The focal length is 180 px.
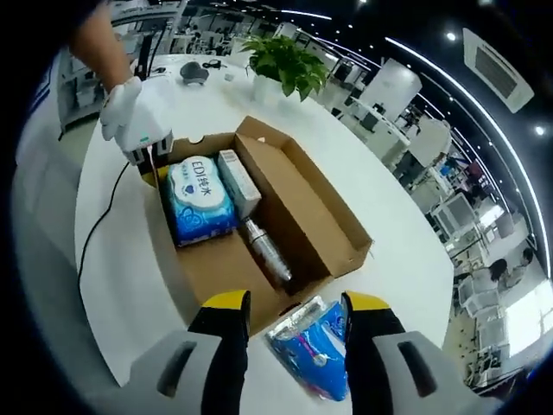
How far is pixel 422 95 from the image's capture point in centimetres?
362.8

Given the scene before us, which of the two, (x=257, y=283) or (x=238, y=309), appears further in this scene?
(x=257, y=283)

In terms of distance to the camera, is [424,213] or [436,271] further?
[424,213]

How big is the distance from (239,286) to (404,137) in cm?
370.5

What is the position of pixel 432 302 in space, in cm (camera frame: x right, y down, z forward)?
(47.4, 30.4, 41.6)

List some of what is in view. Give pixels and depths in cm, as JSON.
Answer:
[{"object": "soft blue pack", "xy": [312, 347], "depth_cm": 17.2}, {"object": "potted plant", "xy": [290, 65], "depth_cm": 49.7}]

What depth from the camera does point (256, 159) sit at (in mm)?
279

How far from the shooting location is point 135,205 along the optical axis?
8.80 inches

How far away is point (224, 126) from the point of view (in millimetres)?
451

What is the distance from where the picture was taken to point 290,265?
26.1 centimetres

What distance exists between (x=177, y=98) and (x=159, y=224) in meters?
0.49

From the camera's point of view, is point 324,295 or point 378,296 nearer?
point 324,295

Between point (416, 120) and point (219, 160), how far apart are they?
6.06 metres

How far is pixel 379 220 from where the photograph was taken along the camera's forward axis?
1.684 feet

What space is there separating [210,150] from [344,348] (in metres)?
0.37

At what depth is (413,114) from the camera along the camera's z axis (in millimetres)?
4060

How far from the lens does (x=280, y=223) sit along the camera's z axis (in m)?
0.26

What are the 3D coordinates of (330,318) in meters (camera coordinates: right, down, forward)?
(0.052, 0.140, 0.206)
